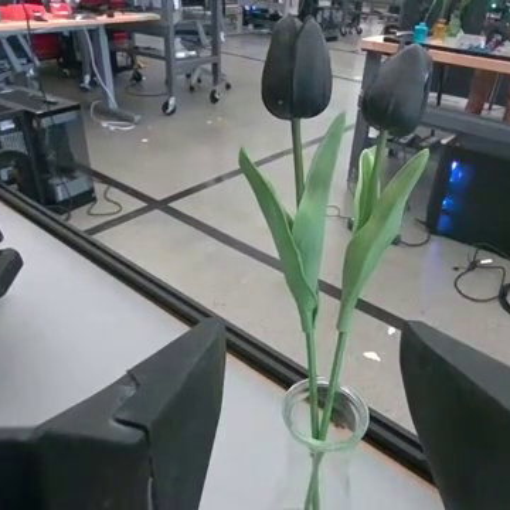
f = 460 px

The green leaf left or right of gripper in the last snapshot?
right

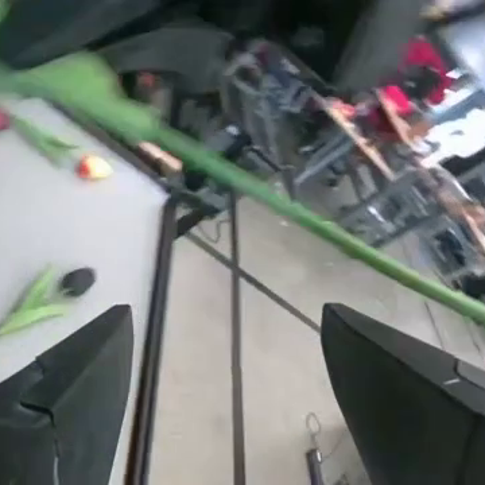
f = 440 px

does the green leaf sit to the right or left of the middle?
left

